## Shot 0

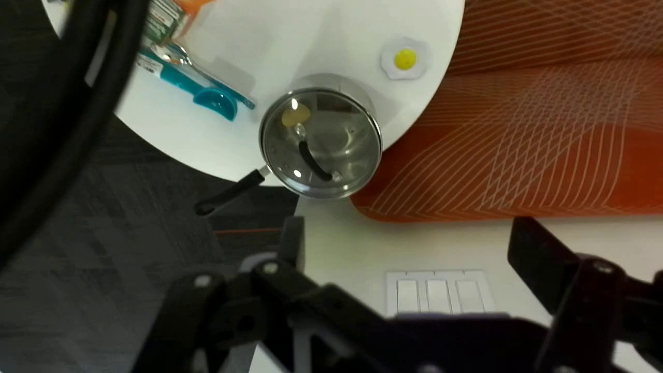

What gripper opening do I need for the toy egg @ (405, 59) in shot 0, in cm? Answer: 6cm
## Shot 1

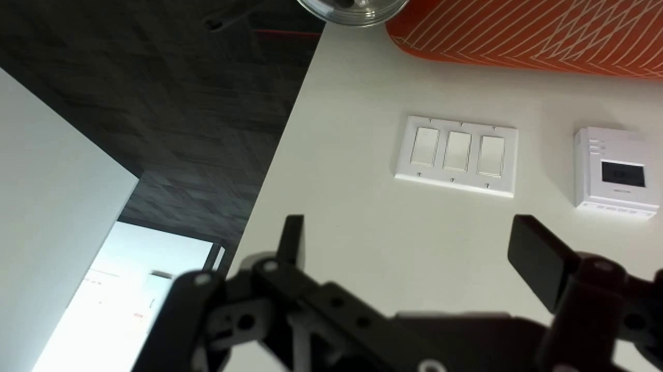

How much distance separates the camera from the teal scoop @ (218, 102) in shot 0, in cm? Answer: 54cm
